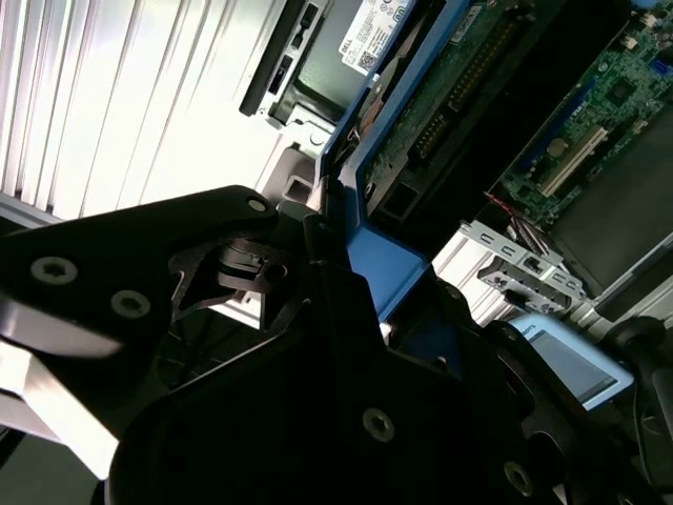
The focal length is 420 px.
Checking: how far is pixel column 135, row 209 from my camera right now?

3.4 in.

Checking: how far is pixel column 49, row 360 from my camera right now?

2.6 in.

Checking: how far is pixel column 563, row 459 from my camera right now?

3.8 in.

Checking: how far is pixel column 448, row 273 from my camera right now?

21.8 in.

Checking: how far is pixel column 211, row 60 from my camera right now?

16.9 in.

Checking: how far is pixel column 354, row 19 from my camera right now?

10.4 in.

